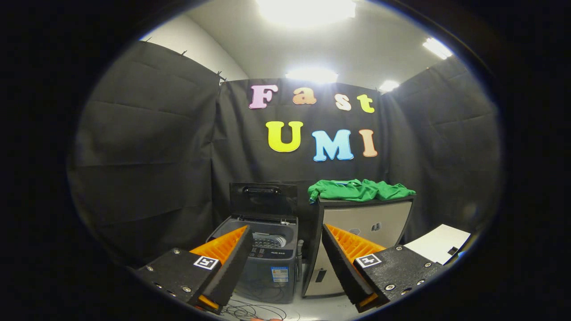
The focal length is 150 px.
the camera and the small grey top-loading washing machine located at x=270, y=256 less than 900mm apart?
yes
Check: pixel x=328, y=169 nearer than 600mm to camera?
no
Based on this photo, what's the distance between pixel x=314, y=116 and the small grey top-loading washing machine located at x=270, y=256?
roughly 1262mm
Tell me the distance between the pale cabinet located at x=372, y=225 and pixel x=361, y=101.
roughly 1426mm
